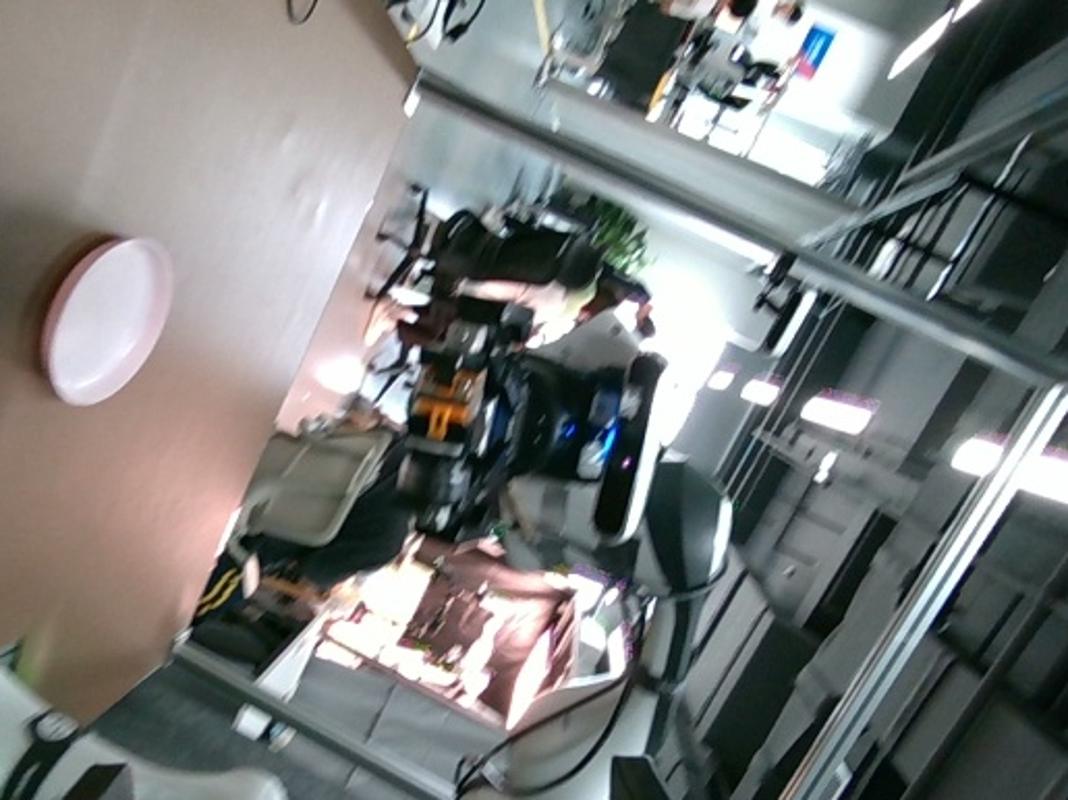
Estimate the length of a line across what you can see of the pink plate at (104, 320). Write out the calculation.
Actual size ~ 19.0 cm
Edges: (65, 401), (146, 239)
Apparent size = sqrt((146 - 65)**2 + (401 - 239)**2) = 181 px
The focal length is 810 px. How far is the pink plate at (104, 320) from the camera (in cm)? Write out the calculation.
Depth = focal length * actual size / apparent size = 810 * 19.0 / 181 = 85.0 cm
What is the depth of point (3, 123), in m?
0.61
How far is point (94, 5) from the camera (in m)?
0.65
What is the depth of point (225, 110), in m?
0.90
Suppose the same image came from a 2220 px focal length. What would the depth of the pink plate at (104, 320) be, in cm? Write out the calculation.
Depth = focal length * actual size / apparent size = 2220 * 19.0 / 181 = 233.0 cm
